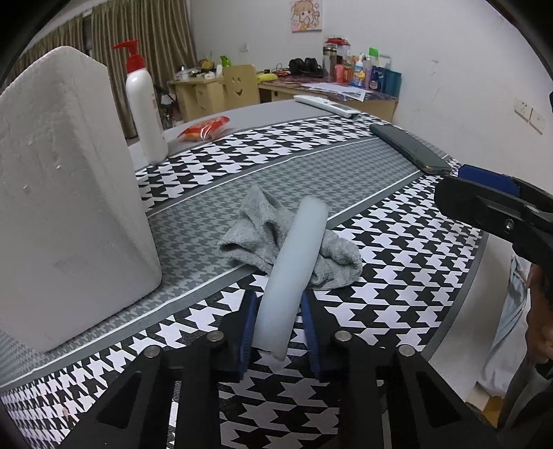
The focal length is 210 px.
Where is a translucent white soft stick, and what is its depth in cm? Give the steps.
Location: (289, 279)
Endpoints: (272, 270), (308, 281)
Span in pixels = √((308 − 272)² + (281 − 270)²) = 38 px
Physical span ≈ 2.2 cm
Distance from the camera = focal length × physical span / span in pixels = 210 × 2.2 / 38 = 12.2 cm
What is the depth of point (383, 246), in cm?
15.7
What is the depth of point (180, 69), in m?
2.221
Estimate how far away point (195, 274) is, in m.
0.142
